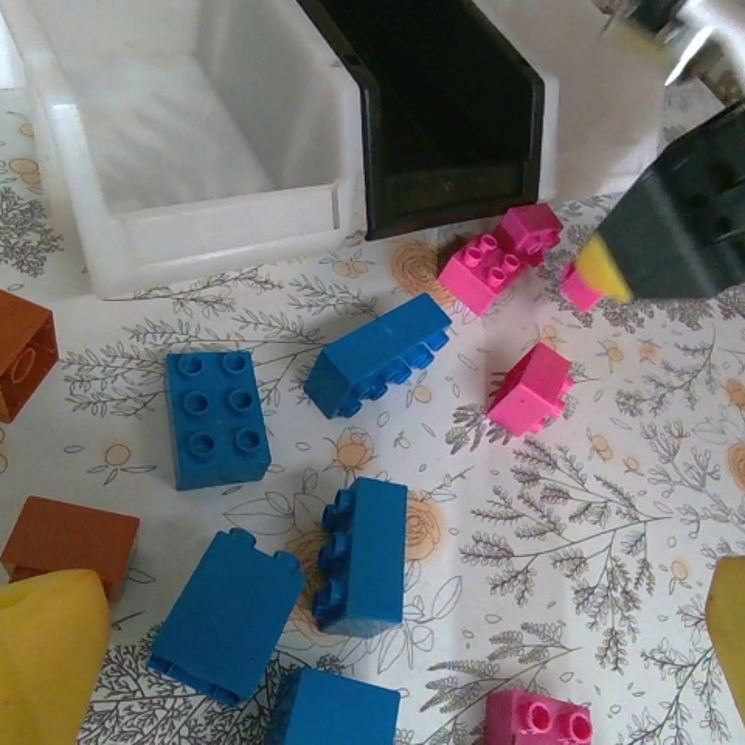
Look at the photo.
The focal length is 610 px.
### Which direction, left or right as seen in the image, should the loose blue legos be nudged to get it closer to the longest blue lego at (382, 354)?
right

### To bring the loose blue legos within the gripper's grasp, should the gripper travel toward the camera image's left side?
yes

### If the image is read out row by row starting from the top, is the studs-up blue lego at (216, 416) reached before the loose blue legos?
yes

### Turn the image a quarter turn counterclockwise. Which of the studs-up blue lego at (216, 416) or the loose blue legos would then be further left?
the studs-up blue lego

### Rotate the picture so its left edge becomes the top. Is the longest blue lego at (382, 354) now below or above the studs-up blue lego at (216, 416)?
below

